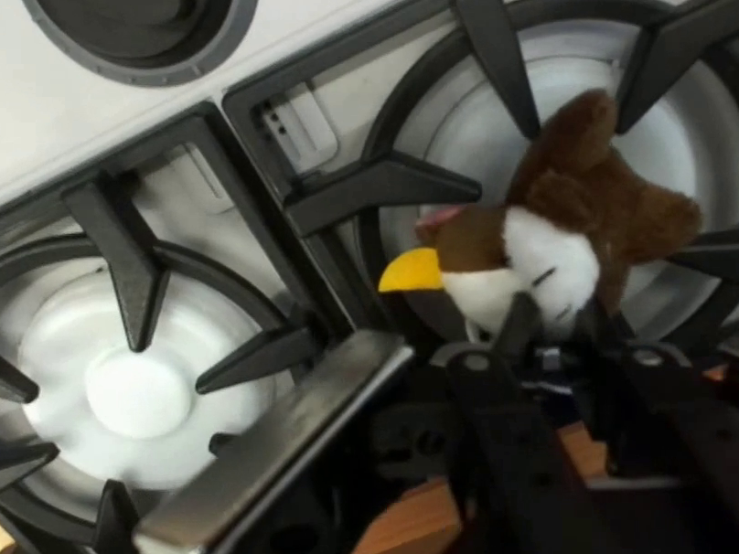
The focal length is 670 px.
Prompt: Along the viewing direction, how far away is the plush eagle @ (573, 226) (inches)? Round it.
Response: 6

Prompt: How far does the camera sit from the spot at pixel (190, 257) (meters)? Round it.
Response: 0.18

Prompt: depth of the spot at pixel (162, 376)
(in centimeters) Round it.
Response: 20

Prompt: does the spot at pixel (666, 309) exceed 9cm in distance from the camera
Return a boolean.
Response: True

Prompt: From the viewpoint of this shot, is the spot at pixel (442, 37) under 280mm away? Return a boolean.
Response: True

